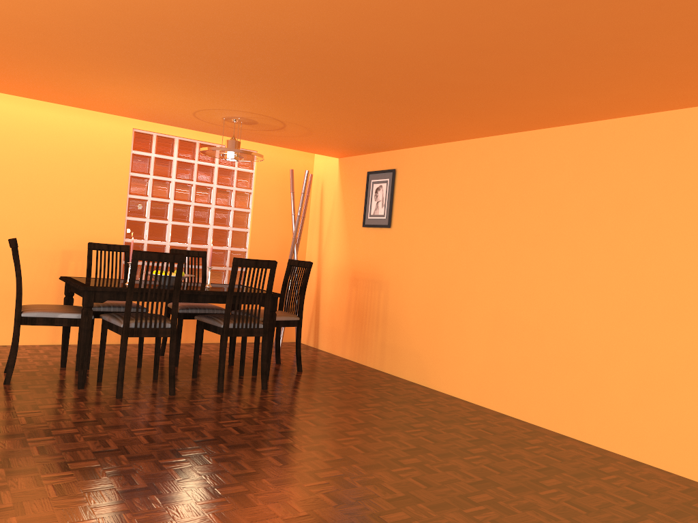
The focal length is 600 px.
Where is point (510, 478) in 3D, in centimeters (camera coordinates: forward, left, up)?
(255, -68, -92)

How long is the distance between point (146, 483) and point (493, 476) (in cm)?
140

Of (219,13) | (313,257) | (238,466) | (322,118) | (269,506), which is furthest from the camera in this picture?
(313,257)

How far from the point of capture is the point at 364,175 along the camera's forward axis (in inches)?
198

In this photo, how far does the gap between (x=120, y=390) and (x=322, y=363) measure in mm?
1840

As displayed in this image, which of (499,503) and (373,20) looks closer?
(373,20)

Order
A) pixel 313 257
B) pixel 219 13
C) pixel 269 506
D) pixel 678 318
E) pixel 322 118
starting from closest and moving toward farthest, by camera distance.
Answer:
pixel 269 506 < pixel 219 13 < pixel 678 318 < pixel 322 118 < pixel 313 257

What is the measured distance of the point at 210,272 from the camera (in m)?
4.06

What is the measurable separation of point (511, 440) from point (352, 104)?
1.99 metres

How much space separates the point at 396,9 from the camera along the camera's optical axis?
6.65ft

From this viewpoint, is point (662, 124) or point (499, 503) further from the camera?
point (662, 124)

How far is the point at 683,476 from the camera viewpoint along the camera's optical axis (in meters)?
2.77

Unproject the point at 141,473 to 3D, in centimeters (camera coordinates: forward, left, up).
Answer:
(225, 77, -79)

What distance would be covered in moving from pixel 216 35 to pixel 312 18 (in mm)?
482

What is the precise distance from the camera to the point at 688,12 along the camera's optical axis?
1.85m

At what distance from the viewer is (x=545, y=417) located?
3.41 metres

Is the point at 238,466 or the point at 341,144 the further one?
the point at 341,144

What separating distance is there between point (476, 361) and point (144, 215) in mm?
2851

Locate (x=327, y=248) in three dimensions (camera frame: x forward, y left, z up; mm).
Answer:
(5417, 192, 113)

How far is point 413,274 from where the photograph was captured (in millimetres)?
4423

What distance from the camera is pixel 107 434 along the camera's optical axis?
2.65 meters

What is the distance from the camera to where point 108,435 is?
2636 millimetres

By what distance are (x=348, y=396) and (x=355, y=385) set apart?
35 centimetres
